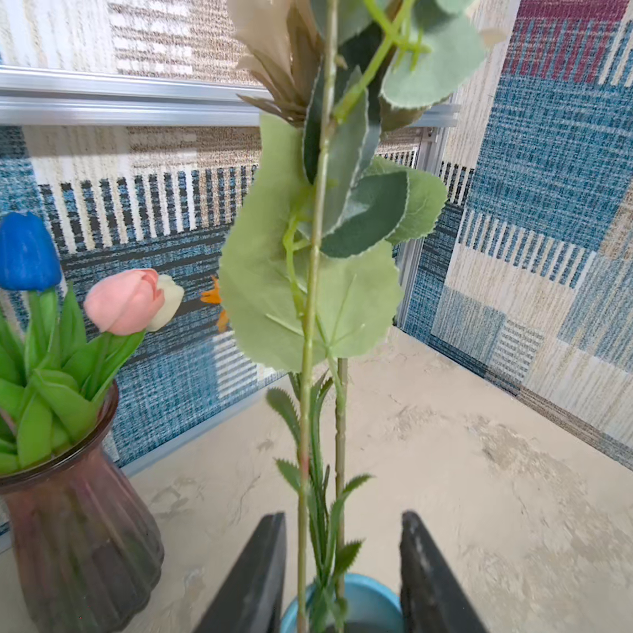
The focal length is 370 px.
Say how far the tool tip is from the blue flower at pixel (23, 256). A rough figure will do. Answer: approx. 9 inches
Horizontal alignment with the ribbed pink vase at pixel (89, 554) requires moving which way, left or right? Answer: left
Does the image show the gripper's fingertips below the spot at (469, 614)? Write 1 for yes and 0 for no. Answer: 0
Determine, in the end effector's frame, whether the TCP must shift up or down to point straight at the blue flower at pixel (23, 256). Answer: up
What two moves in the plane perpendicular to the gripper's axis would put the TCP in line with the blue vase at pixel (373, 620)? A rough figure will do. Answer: right 1 inch, then down 5 inches
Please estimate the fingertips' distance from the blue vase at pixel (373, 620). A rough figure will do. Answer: approx. 5 inches
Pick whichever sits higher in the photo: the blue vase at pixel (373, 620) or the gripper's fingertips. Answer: the gripper's fingertips
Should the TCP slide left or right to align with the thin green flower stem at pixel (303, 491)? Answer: left
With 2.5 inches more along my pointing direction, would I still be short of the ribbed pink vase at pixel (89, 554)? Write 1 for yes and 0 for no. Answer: 1
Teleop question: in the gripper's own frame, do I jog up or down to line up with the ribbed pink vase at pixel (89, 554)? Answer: down
